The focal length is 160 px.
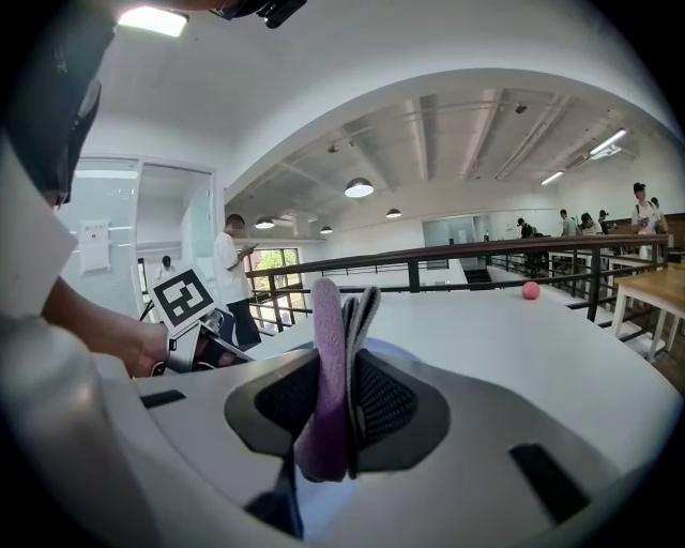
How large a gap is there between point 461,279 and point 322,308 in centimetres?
428.7

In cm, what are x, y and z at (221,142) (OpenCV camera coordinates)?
(-169.5, -180.7, 157.9)

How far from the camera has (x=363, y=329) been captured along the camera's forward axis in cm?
10.0

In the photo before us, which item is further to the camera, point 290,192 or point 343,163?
point 290,192

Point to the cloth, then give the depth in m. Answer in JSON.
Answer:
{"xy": [325, 363], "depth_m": 0.092}

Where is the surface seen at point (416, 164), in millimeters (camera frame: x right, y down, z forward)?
(2338, -3370, 4256)

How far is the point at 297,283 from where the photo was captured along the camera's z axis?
23.842 ft

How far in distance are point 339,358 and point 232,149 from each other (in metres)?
2.870

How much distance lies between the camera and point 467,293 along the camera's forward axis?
662mm

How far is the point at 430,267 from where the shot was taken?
5946mm

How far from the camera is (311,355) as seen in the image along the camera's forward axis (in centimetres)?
8.9

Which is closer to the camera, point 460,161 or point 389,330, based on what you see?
point 389,330

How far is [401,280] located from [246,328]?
5960 millimetres

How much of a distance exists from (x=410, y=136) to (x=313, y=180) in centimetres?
291.9

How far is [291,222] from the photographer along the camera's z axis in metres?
5.188

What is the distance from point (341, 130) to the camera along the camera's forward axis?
260.7 cm

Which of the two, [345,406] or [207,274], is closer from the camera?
[345,406]

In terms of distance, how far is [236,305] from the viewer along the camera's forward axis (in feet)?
4.322
